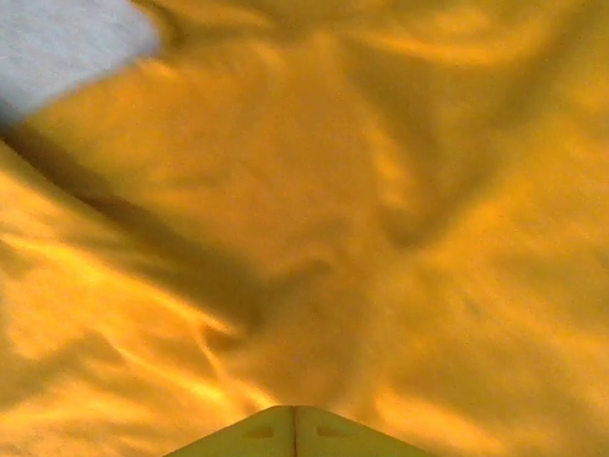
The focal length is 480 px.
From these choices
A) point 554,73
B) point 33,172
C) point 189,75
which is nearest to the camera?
point 554,73

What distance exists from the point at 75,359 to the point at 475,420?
0.677 ft

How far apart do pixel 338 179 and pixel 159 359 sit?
12.6cm

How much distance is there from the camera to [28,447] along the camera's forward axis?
279 mm

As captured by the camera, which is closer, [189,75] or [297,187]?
[297,187]

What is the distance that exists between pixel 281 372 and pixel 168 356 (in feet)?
0.205

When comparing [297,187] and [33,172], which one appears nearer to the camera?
[297,187]

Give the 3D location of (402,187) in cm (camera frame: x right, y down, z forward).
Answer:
(3.6, -1.5, 18.0)

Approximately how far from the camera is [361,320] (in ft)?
0.605

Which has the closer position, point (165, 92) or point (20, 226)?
point (165, 92)

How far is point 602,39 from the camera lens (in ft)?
0.512

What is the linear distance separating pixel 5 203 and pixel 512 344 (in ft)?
0.854

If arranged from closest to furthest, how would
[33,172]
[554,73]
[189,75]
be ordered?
[554,73] → [189,75] → [33,172]

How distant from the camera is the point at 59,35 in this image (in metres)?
0.259

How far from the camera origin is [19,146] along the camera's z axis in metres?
0.273

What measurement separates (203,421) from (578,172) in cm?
18.6

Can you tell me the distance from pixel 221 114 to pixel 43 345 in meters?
0.173

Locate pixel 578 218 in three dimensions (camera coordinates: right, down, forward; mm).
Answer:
(89, -3, 158)

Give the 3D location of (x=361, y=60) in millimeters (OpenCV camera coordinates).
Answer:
(22, -63, 186)

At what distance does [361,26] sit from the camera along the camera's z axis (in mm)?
186

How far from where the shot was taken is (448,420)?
0.174 metres

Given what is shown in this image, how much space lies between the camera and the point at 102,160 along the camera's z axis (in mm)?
245

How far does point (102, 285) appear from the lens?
0.798 ft
